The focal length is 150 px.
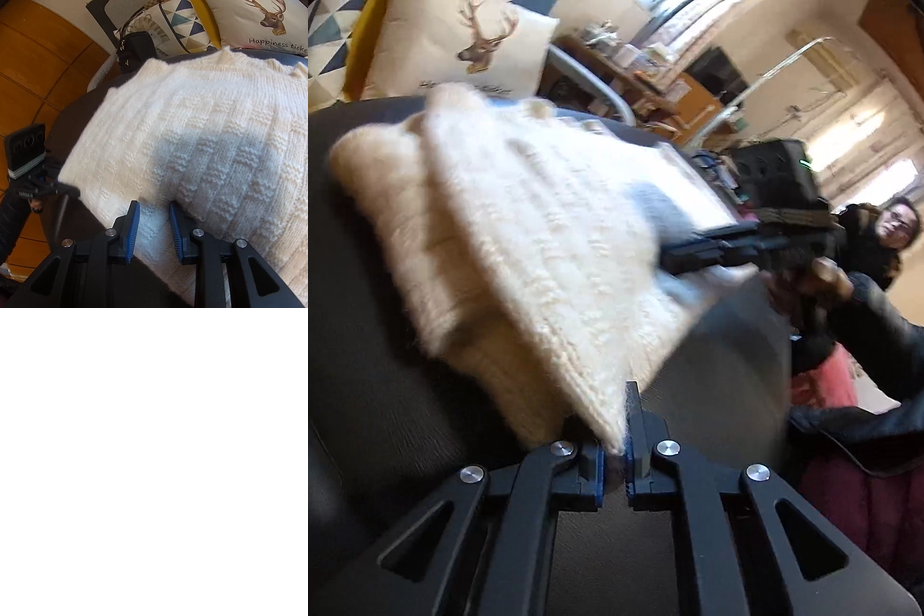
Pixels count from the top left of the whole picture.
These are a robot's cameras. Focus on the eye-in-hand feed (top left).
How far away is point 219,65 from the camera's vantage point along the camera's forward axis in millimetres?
150

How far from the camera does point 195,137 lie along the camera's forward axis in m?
0.113

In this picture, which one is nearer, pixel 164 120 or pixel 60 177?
pixel 164 120

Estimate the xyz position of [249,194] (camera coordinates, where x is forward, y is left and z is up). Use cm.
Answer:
(7.3, -5.8, -2.4)

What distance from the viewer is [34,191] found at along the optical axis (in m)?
0.151

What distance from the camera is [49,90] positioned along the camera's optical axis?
84.4 cm

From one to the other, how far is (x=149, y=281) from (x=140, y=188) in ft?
0.346

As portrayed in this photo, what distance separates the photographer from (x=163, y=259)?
3.74 inches

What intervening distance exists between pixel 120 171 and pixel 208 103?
10.9 centimetres

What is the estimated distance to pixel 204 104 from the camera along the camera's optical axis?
0.126 m

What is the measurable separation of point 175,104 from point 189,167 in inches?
2.88

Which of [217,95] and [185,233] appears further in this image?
[217,95]

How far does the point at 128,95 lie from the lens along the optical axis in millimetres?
214

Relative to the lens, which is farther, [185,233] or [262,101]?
[262,101]

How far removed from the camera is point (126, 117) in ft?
0.597

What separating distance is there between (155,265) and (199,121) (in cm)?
13.1

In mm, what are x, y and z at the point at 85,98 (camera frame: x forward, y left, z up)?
(530, 284, 238)
